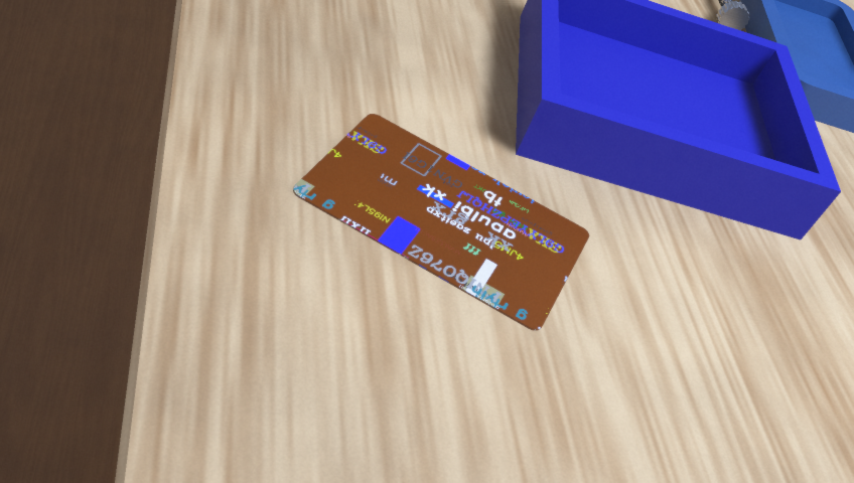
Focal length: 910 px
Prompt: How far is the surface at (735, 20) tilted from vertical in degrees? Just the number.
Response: 0

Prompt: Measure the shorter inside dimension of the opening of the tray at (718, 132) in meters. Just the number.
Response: 0.08

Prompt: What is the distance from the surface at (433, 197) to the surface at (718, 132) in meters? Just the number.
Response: 0.14

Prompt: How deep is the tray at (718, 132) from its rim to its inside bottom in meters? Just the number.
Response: 0.02

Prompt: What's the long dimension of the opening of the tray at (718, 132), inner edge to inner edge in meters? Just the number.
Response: 0.10

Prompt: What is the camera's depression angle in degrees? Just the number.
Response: 43

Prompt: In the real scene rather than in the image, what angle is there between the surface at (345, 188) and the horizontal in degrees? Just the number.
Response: 0

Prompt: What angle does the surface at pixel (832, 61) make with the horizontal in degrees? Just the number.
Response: 0

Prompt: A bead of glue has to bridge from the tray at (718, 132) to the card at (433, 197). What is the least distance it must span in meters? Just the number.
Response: 0.02

